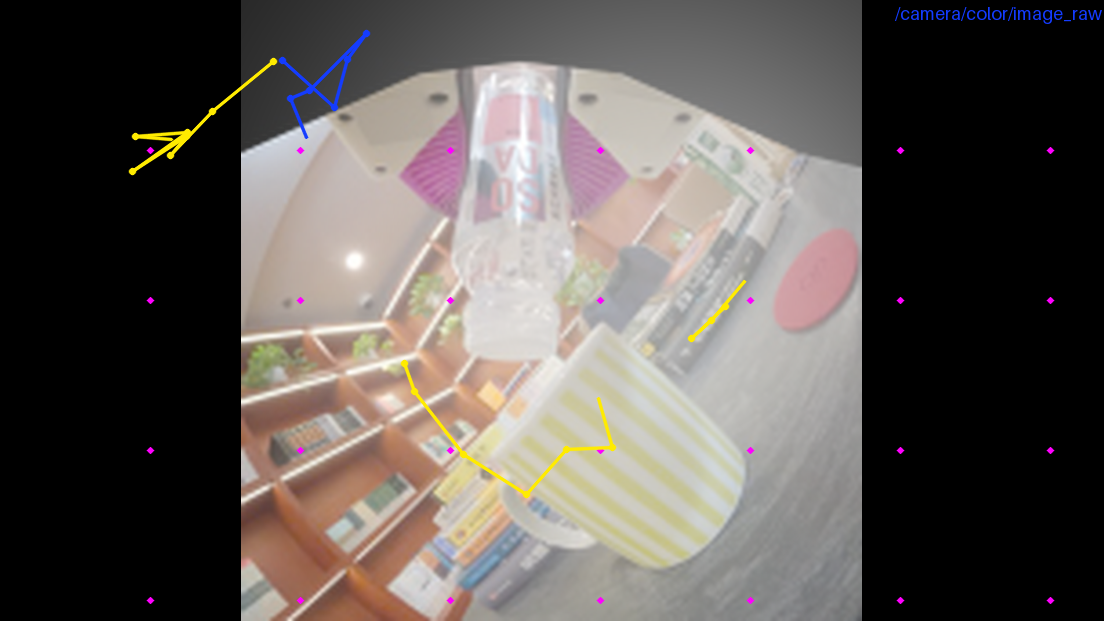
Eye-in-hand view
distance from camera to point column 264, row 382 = 1.04 m
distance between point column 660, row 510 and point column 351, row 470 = 1.78 m
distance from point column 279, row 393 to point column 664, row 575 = 1.72 m
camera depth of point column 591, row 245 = 2.33 m
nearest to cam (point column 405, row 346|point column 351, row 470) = point column 351, row 470
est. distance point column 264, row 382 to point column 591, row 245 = 2.29 m
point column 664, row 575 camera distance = 0.09 m
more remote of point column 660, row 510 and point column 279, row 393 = point column 279, row 393
